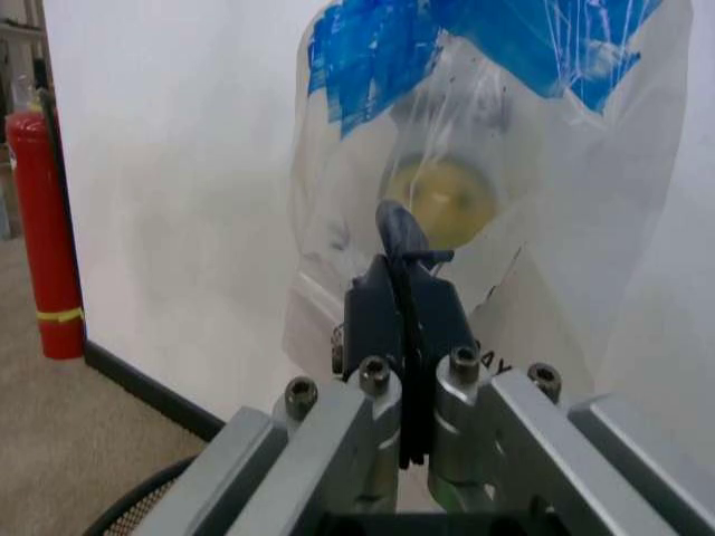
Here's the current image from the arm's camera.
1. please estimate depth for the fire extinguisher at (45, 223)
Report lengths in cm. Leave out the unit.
79.0
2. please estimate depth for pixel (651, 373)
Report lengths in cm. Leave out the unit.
36.3
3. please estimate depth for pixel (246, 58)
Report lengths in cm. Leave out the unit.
50.6
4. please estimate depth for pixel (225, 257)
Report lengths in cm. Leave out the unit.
59.3
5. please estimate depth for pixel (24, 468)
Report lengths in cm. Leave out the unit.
61.8
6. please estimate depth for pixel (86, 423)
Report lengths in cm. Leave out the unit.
71.3
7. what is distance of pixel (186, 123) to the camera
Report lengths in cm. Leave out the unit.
57.8
